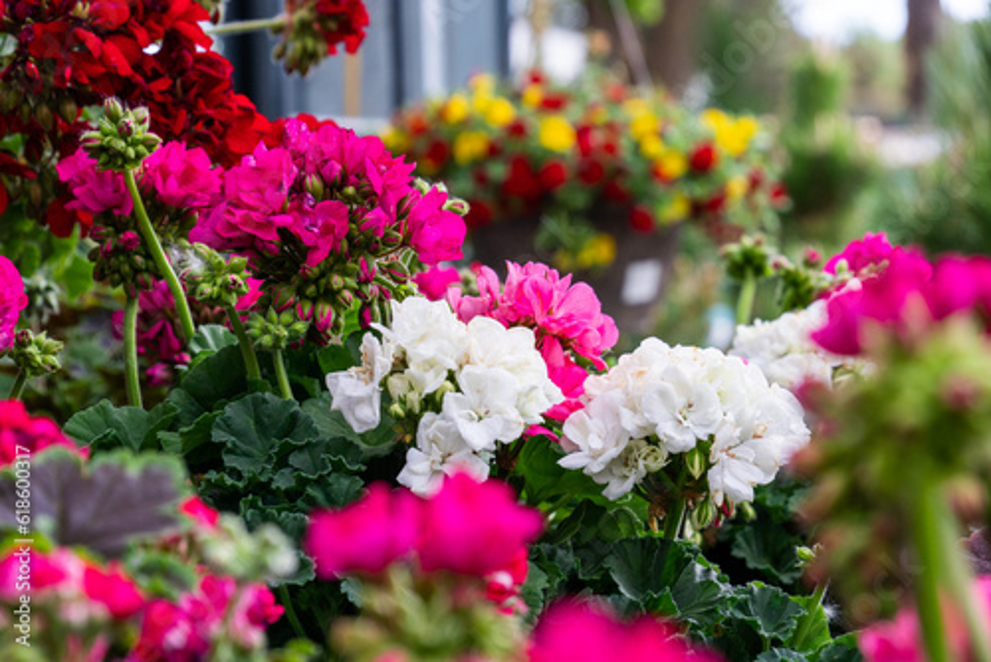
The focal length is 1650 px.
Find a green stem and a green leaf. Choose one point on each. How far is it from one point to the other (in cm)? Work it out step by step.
Green stem: at (161, 258), depth: about 78.8 cm
Green leaf: at (670, 579), depth: about 74.7 cm
Gap across the image: about 28.1 cm
Depth gap = 78.8 - 74.7 = 4.1 cm
Straight-line distance = sqrt(gap across the image^2 + depth gap^2) = sqrt(28.1^2 + 4.1^2) = 28.4 cm
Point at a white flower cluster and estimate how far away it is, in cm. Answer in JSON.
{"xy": [682, 421], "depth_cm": 72.8}
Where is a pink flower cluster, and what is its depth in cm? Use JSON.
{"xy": [328, 199], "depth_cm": 77.1}
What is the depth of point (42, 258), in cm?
105.4
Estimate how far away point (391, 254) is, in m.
0.800
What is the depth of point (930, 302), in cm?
49.5
